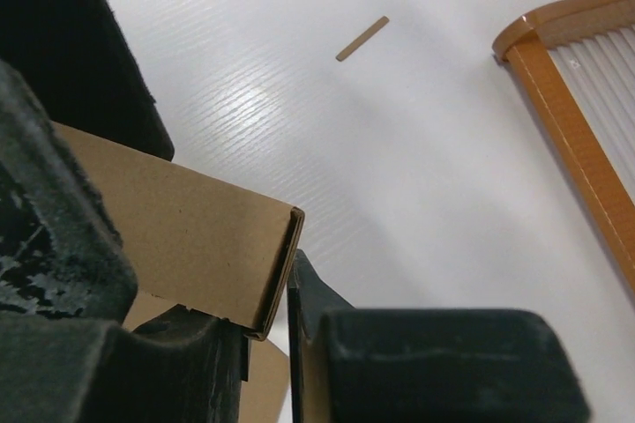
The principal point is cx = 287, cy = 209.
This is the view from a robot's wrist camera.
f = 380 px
What translation, in cm, carries the fingertip point onto the small brown strip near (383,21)? Express it along the camera axes: x forward, y right, z up. -> [11.1, 7.1, 14.7]
